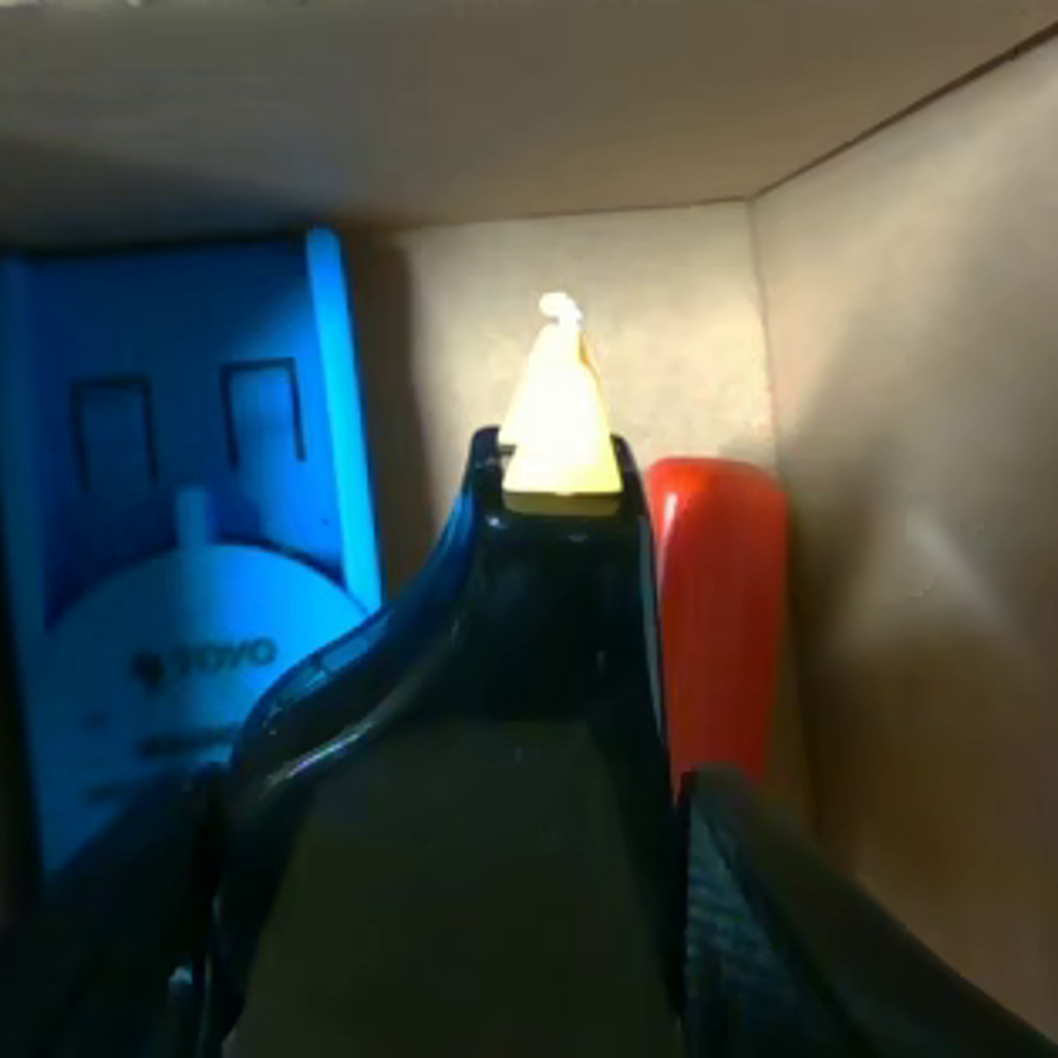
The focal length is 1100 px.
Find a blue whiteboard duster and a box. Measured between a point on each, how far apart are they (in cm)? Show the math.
Blue whiteboard duster: pixel (173, 352), depth ≈ 16.5 cm
Box: pixel (891, 146), depth ≈ 14.8 cm
Gap in the image plane ≈ 10.5 cm
Depth gap = 16.5 - 14.8 = 1.7 cm
Straight-line distance = √(gap in the image plane² + depth gap²) = √(10.5² + 1.7²) = 10.6 cm
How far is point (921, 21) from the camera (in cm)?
10.5
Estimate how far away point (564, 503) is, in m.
0.080
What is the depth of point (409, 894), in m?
0.077
